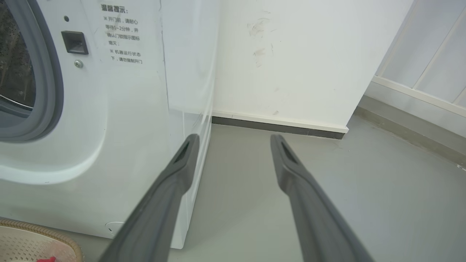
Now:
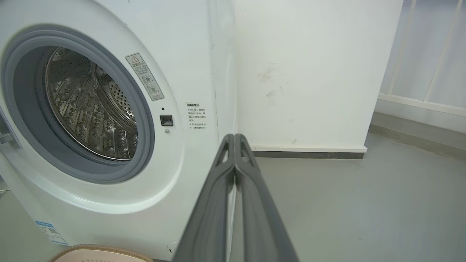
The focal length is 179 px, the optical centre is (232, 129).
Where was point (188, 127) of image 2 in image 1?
[108, 56]
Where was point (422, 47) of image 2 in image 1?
[425, 31]
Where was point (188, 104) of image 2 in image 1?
[103, 7]
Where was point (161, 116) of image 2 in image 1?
[65, 34]
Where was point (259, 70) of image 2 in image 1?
[249, 19]
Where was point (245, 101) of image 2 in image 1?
[227, 57]
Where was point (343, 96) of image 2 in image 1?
[339, 68]
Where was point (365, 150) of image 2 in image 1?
[346, 130]
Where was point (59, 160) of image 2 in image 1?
out of view
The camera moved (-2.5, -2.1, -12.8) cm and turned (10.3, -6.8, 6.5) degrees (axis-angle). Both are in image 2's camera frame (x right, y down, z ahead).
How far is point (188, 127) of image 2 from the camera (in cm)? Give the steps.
Match in image 1: (108, 56)
Lens distortion: small
With the camera's turn undone = (108, 56) rotated by (-10.3, 6.8, -6.5) degrees = (137, 106)
Disparity in x = 137 - 188 = -51 px
Pixels from centre = 137 - 232 = -95 px
Depth = (focal length × move right - pixels from centre × move ahead) / disparity = (179 × (-2.5) - (-95) × (-12.8)) / (-51) = (-447.5 - 1216) / (-51) = -1663.5 / (-51) = 32.6 cm
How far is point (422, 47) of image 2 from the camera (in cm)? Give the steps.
Match in image 1: (425, 31)
Lens distortion: too large to triangulate
Depth ≈ 109.8 cm
